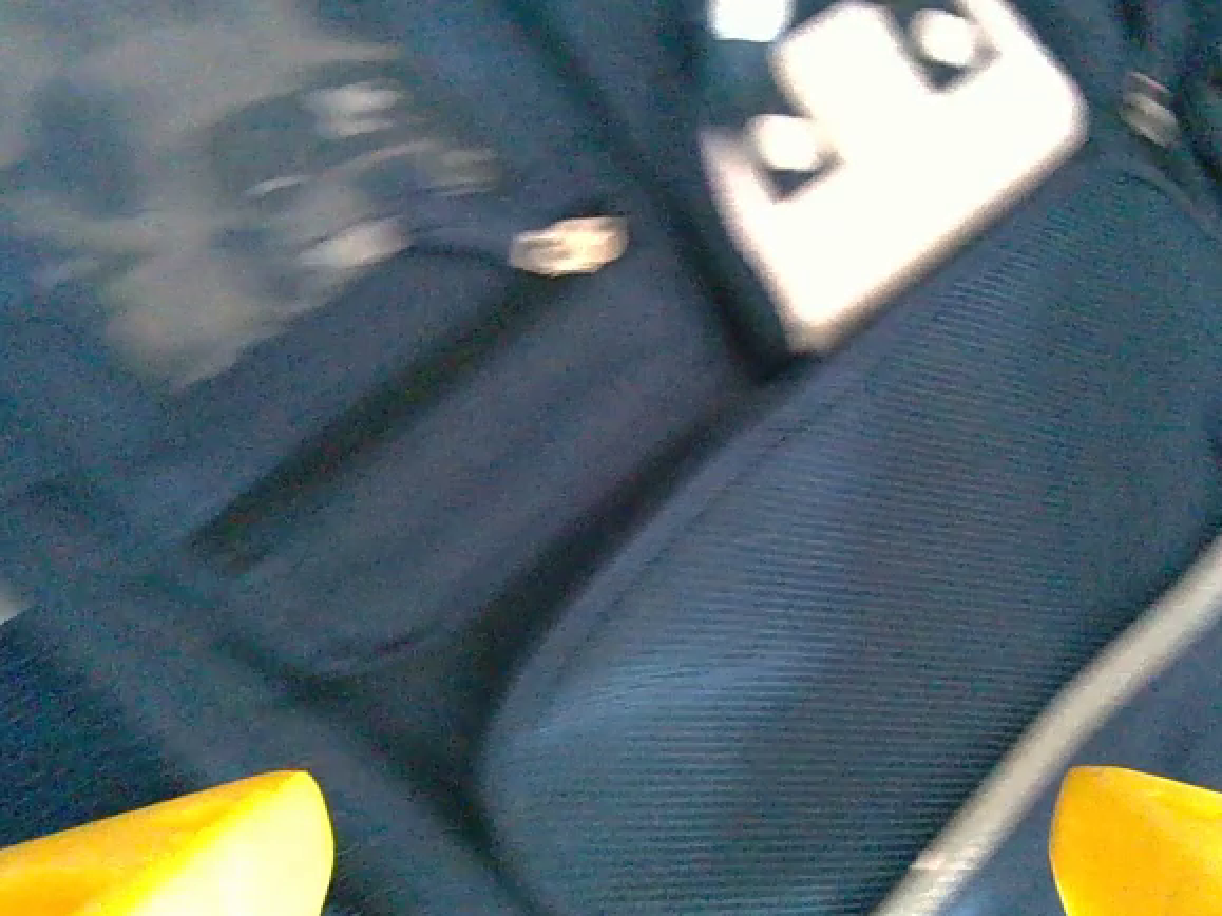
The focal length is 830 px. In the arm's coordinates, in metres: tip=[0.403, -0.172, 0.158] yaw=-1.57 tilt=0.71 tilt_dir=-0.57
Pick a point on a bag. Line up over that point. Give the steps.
Bag: pixel (771, 613)
Going straight down, the gripper lands at: (541, 740)
Error right in the picture ≈ 0.047 m
Error up in the picture ≈ 0.023 m
Picture right, in the arm's axes = (cos(yaw), sin(yaw)) = (cos(-1.57), sin(-1.57)) = (0.001, -1.000)
Picture up, in the arm's axes = (-sin(yaw), cos(yaw)) = (1.000, 0.001)
Move = error right · picture right + error up · picture up = 0.047 · (0.001, -1.000) + 0.023 · (1.000, 0.001) = (0.023, -0.047) m
Goal = tip + move = (0.403, -0.172) + (0.023, -0.047) = (0.426, -0.219) m
Distance to move = √(0.023² + (-0.047)²) = 0.052 m
Already lined up (within 0.02 m)? 0.052 ≥ 0.02, so no
